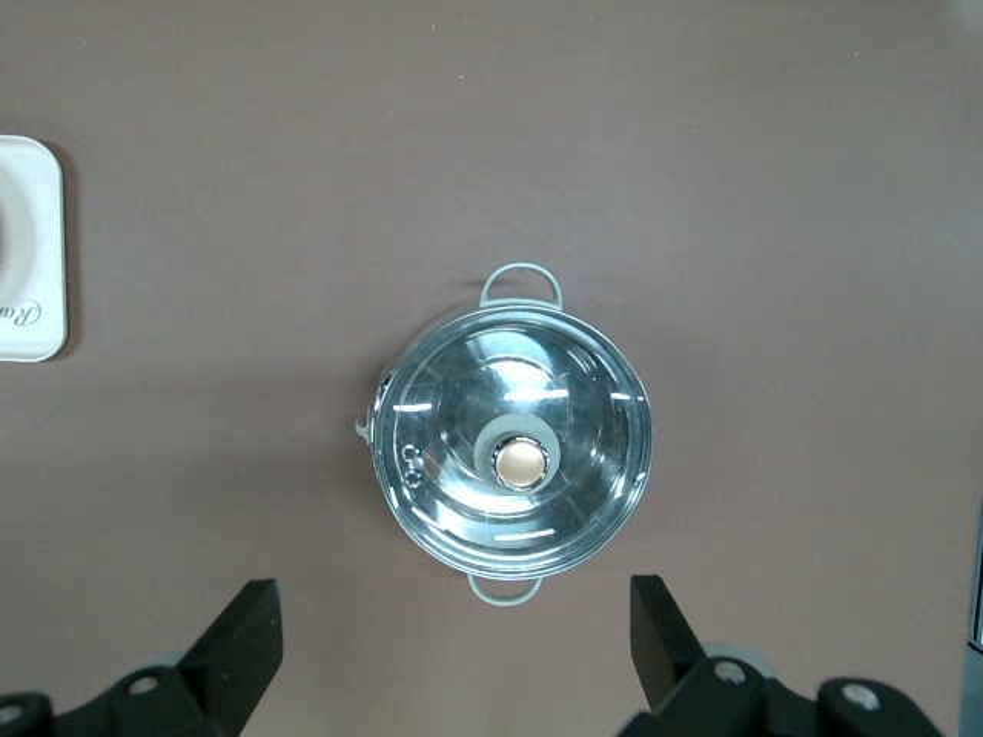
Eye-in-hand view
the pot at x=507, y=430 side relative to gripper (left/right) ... Right
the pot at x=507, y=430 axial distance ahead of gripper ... 30.7 centimeters
